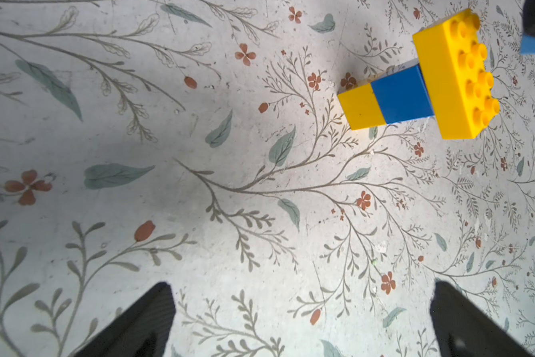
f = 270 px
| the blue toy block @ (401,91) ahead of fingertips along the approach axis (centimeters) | 10 |
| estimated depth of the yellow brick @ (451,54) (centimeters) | 13 |
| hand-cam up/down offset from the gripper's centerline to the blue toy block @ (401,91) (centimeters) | up 4 |
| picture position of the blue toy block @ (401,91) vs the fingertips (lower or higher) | higher |
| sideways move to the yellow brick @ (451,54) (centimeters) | right 8 |
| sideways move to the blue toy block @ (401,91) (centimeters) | right 6 |
